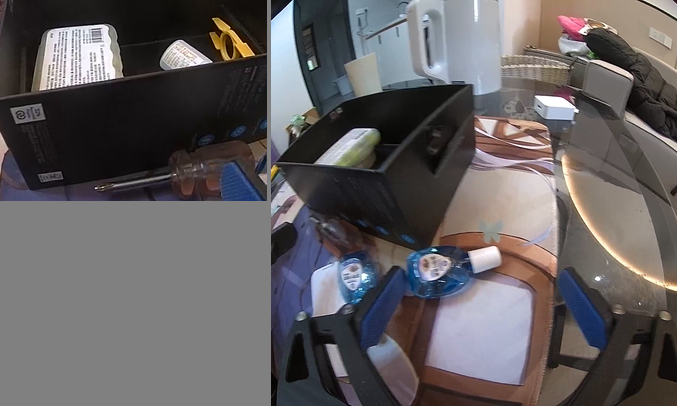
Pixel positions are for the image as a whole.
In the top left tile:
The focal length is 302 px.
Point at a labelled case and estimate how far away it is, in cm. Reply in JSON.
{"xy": [77, 55], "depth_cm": 18.6}
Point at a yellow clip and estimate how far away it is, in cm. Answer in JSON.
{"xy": [227, 38], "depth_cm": 21.9}
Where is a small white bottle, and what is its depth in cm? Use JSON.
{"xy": [183, 55], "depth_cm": 20.5}
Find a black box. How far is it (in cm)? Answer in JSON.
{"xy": [146, 119], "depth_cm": 13.3}
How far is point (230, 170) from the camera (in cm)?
10.1
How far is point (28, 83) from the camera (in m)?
0.191
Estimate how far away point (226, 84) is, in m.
0.128
